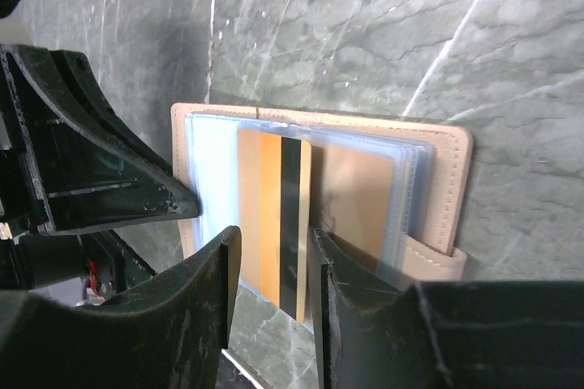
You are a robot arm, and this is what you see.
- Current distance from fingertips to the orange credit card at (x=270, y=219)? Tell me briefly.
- My estimate: 21 mm.
